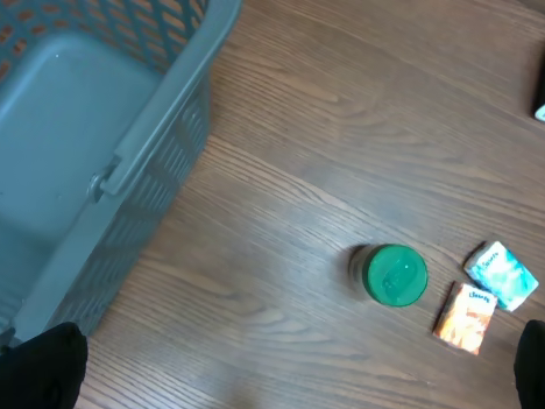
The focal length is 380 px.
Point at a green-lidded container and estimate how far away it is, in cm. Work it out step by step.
Location: (387, 266)
Edge pixels: (387, 245), (387, 305)
Apparent span = 305 - 245 = 60 px
Real span: about 6.3 cm
Distance from the camera = focal length * real span / apparent span = 380 * 6.3 / 60 = 39.9 cm
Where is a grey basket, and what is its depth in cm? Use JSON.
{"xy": [63, 93], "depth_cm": 46.9}
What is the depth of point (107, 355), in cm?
44.4
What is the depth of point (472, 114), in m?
0.512
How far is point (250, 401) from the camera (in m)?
0.452
